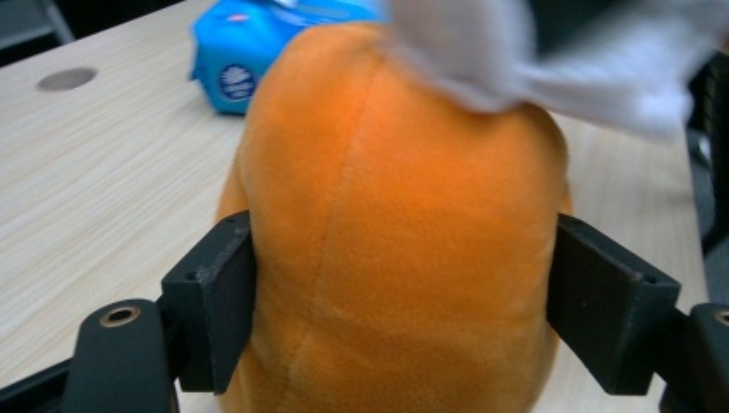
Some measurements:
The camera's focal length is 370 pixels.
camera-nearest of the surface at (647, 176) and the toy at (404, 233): the toy at (404, 233)
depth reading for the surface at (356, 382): 68 mm
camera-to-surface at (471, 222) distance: 65 mm
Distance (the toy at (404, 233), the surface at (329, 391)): 33 mm
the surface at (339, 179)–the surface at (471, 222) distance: 24 mm
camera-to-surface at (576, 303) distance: 77 mm
